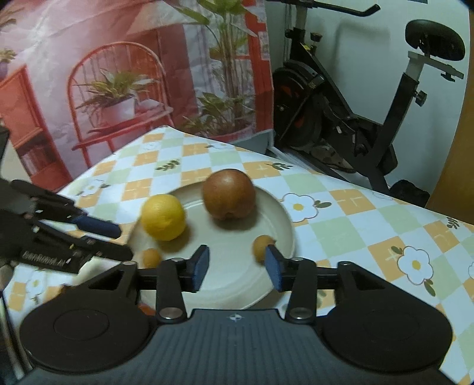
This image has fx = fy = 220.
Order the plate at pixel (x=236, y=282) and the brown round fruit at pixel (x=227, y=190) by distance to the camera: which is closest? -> The plate.
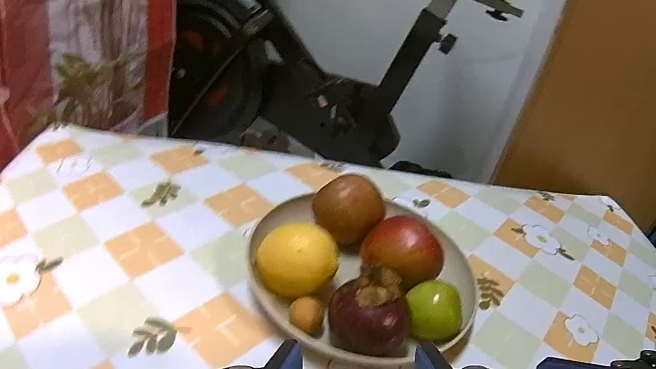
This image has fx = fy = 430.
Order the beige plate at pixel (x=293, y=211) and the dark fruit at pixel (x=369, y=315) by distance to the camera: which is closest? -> The dark fruit.
